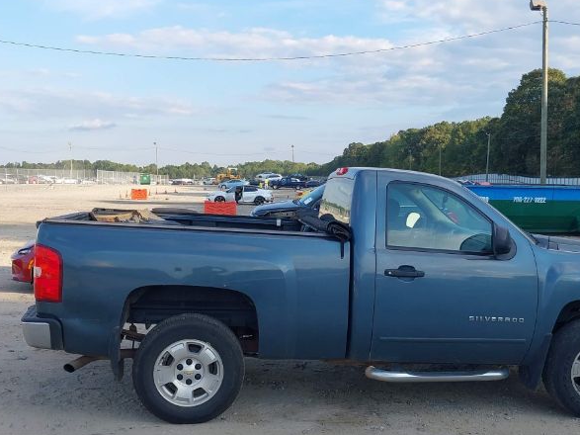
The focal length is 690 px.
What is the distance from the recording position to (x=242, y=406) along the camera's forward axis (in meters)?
5.64

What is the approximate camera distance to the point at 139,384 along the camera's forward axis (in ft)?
16.7

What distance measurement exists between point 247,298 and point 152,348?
79 centimetres

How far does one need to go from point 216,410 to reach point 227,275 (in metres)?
1.03

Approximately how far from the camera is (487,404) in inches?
226

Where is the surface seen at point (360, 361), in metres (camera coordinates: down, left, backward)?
(1.11, -0.54, -5.28)

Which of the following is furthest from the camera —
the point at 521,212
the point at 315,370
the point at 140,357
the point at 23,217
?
the point at 23,217

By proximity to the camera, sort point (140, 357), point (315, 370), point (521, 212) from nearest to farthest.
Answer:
1. point (140, 357)
2. point (315, 370)
3. point (521, 212)

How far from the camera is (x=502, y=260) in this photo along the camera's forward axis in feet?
17.1

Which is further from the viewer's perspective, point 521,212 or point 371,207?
point 521,212

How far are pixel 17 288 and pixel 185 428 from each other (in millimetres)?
7140

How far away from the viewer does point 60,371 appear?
658 centimetres

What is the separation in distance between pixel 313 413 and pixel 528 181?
244 ft

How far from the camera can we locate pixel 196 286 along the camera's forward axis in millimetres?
5129

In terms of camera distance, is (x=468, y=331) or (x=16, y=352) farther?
(x=16, y=352)

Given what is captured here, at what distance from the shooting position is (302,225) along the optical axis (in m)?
6.83

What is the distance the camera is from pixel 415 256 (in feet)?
17.0

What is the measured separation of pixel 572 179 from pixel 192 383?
78024 millimetres

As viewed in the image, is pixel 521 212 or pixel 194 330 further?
pixel 521 212

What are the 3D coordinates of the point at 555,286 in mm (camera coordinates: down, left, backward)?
(533, -2064, -5235)

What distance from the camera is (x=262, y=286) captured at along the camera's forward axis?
508 centimetres

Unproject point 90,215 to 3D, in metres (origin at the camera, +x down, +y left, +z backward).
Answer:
(-0.02, 1.82, -6.41)

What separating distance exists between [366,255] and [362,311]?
422 millimetres
